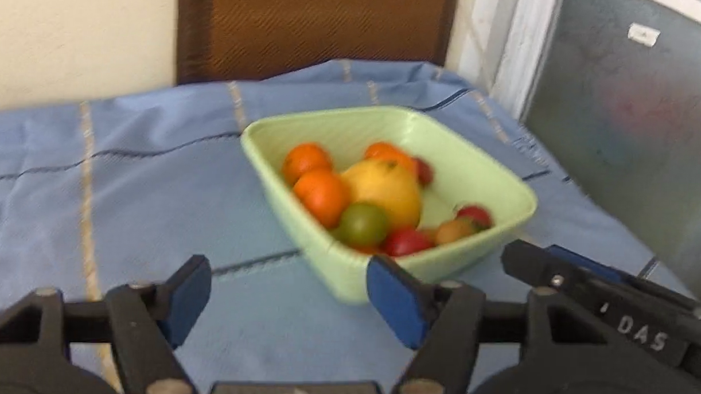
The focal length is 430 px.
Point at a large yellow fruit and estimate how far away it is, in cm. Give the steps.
Position in the image: (391, 191)
Opposite edges: (351, 165), (420, 217)
Apparent size = sqrt((420 - 351)^2 + (217 - 165)^2) = 86 px
Actual size: about 5.5 cm
Distance = focal length * actual size / apparent size = 430 * 5.5 / 86 = 27.5 cm
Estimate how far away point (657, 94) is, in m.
0.360
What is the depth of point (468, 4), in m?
0.564
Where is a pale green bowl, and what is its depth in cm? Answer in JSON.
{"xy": [503, 180], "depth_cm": 29.3}
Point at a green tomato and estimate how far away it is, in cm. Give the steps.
Position in the image: (362, 222)
Opposite edges: (342, 214), (384, 238)
Apparent size = sqrt((384 - 342)^2 + (238 - 214)^2) = 48 px
Actual size: about 2.7 cm
Distance = focal length * actual size / apparent size = 430 * 2.7 / 48 = 24.2 cm
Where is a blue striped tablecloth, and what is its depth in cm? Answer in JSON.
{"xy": [15, 183], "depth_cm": 29.8}
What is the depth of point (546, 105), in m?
0.517
